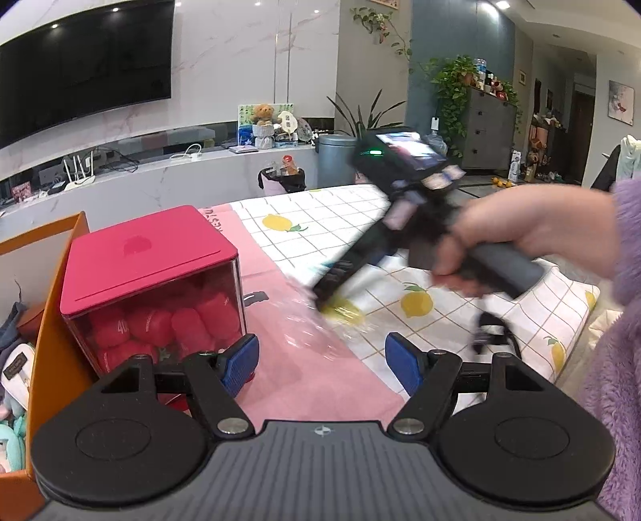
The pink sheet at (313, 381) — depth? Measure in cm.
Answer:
Approx. 23.4cm
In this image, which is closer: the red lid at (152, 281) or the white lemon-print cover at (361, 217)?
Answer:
The red lid
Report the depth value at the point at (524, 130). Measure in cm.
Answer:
Approx. 311.4cm
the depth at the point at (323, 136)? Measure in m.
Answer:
Approx. 1.690m
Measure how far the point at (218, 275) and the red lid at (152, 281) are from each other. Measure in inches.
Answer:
Approx. 1.7in
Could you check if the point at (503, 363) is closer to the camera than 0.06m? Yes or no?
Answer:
No
